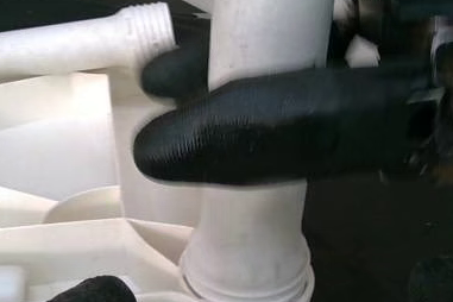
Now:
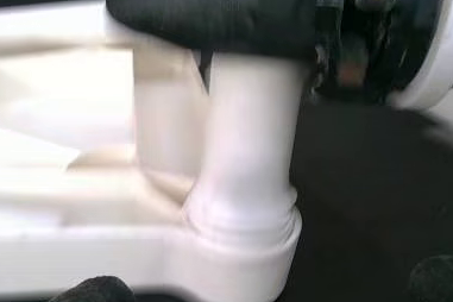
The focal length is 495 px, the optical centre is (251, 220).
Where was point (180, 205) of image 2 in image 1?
[175, 260]
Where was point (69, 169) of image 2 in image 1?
[47, 222]
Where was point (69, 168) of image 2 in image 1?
[47, 221]
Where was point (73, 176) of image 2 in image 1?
[52, 231]
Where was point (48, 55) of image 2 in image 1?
[15, 85]
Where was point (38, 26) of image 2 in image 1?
[3, 55]
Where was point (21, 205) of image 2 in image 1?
out of view
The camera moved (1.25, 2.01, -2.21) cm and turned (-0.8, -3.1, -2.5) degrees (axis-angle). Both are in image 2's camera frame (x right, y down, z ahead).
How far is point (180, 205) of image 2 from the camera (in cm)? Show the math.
Same point in image 1: (175, 260)
Lens distortion: small
Corrected for the turn = (175, 260) rotated by (0.8, 3.1, 2.5) degrees = (201, 250)
Disparity in y = 250 - 205 = 45 px
Pixels from centre = 250 - 220 = 30 px
Depth = (focal length × move down - pixels from centre × move ahead) / disparity = (495 × 2.01 - 30 × (-2.21)) / 45 = (994.95 - (-66.3)) / 45 = 1061.25 / 45 = 23.6 cm
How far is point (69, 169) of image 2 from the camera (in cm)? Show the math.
Same point in image 1: (47, 222)
Lens distortion: small
Corrected for the turn = (47, 222) rotated by (0.8, 3.1, 2.5) degrees = (78, 207)
Disparity in y = 207 - 169 = 38 px
Pixels from centre = 207 - 220 = -13 px
Depth = (focal length × move down - pixels from centre × move ahead) / disparity = (495 × 2.01 - (-13) × (-2.21)) / 38 = (994.95 - 28.73) / 38 = 966.22 / 38 = 25.4 cm
